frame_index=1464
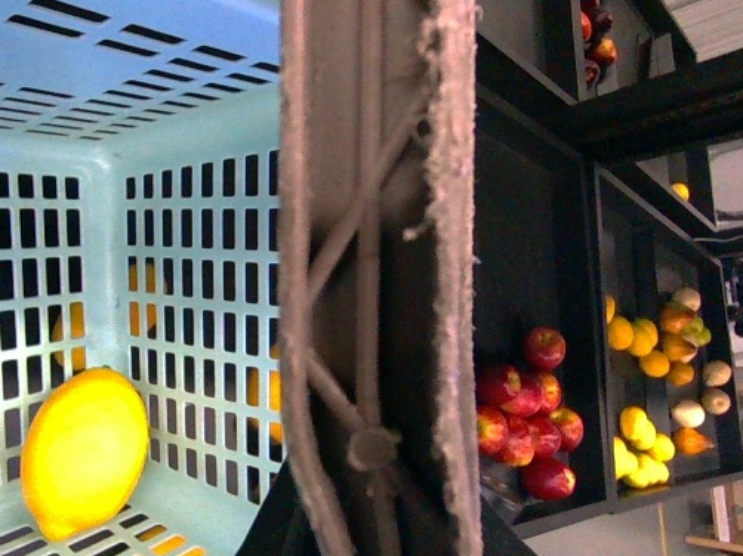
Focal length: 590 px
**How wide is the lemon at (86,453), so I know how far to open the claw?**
About 6.2 cm

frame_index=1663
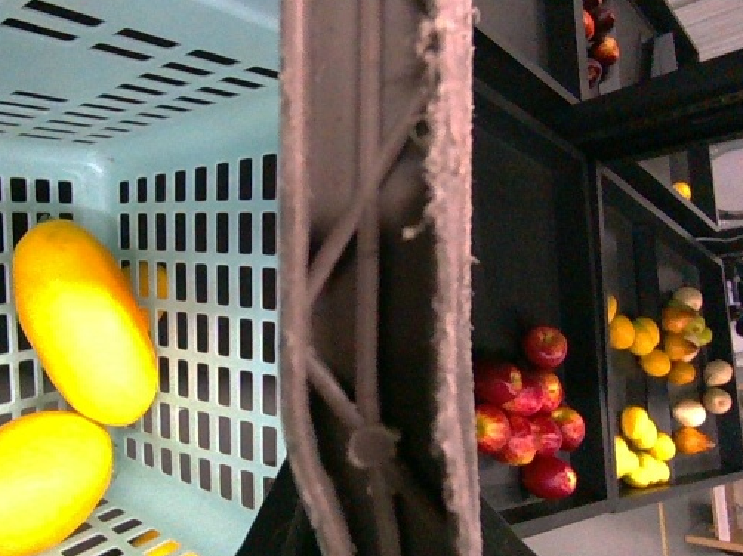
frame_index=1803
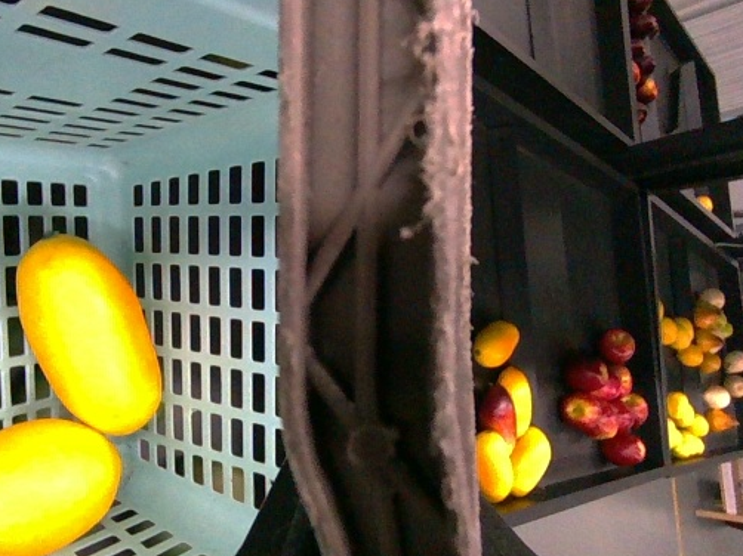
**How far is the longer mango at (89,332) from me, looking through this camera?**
About 29.0 cm

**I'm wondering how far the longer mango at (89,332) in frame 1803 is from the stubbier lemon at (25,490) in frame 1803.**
About 7.9 cm

